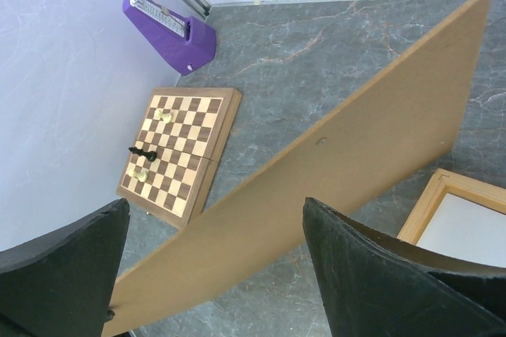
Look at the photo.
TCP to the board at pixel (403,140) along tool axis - 8 cm
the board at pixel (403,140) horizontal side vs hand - right
